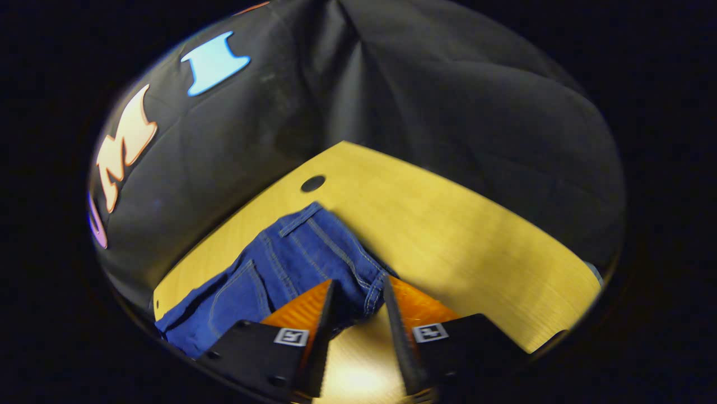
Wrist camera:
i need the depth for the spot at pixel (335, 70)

~36.8 centimetres

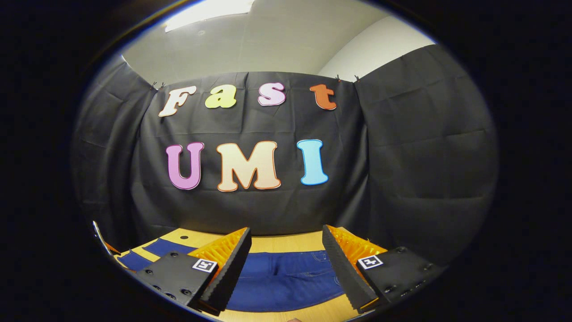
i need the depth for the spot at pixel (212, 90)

~83.2 centimetres

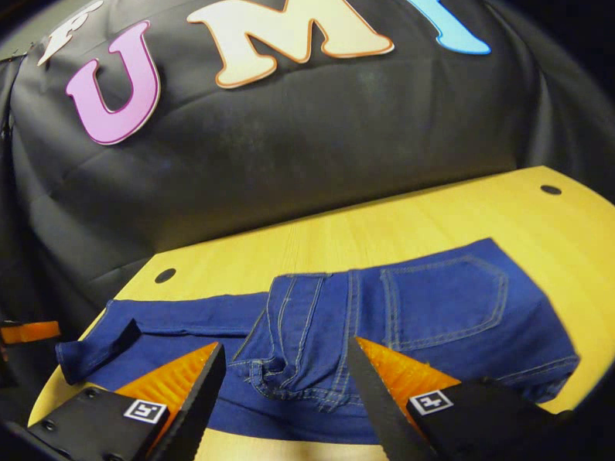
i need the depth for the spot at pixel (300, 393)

~14.3 centimetres

